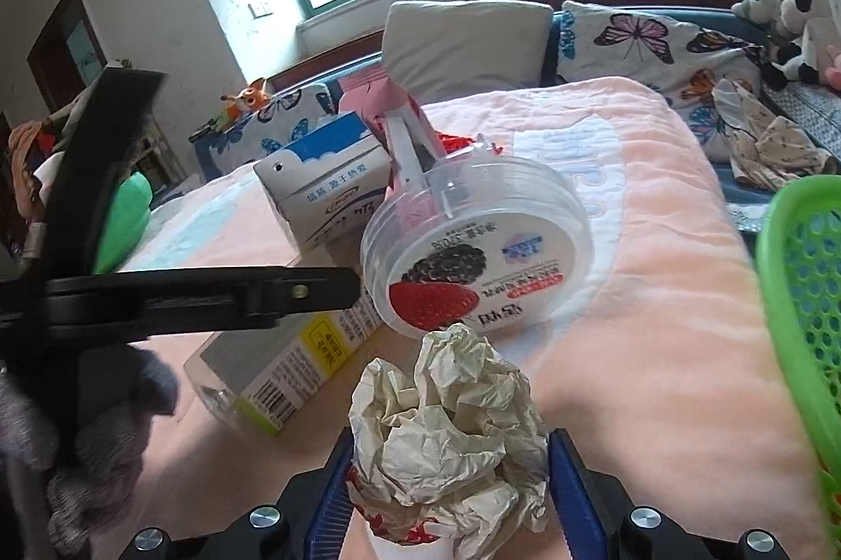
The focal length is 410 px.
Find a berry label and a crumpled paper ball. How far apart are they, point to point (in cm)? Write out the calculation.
Berry label: pixel (478, 263), depth ≈ 14.7 cm
Crumpled paper ball: pixel (445, 423), depth ≈ 10.0 cm
Gap across the image ≈ 4.9 cm
Depth gap = 14.7 - 10.0 = 4.7 cm
Total distance = √(gap across the image² + depth gap²) = √(4.9² + 4.7²) = 6.8 cm
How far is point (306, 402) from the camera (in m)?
0.199
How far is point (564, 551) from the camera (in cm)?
12.0
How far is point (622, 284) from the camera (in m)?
0.191
